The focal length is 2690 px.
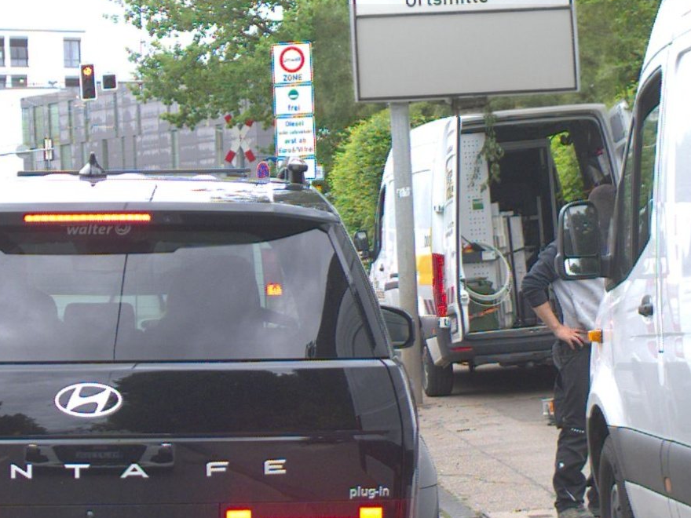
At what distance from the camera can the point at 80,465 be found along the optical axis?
21.7 feet

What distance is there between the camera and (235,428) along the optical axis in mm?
6689

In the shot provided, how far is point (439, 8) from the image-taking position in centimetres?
2416

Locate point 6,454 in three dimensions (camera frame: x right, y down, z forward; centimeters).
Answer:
(-83, 48, 658)

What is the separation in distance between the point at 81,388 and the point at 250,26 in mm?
57205

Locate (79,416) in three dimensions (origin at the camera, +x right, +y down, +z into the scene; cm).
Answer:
(-64, 38, 646)

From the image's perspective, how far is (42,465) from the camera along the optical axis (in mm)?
6640

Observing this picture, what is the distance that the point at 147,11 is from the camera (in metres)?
63.9

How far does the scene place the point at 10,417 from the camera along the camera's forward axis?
6686mm

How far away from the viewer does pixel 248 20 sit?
208 ft

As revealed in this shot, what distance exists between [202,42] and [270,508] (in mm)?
59954

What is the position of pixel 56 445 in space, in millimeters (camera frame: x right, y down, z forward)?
(-691, 443, 6422)

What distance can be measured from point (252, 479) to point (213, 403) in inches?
8.6

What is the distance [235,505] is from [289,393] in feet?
1.04

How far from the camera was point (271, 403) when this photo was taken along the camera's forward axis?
665cm

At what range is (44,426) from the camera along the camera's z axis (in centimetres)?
668
